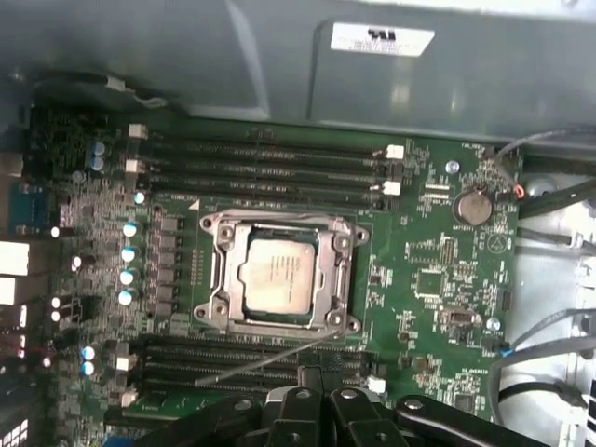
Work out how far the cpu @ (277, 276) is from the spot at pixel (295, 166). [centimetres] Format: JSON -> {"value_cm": 6.8}
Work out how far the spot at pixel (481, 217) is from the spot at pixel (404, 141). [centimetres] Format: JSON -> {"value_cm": 6.7}
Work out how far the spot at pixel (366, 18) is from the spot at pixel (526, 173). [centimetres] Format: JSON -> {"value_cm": 19.8}
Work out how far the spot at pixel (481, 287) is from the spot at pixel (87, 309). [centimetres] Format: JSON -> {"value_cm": 24.9}
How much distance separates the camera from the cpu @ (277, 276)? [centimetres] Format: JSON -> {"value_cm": 22.3}
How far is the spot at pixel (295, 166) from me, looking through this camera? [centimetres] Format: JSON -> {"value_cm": 22.6}
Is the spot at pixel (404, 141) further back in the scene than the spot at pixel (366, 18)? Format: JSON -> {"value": true}
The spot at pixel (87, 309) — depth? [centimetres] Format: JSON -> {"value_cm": 22.9}
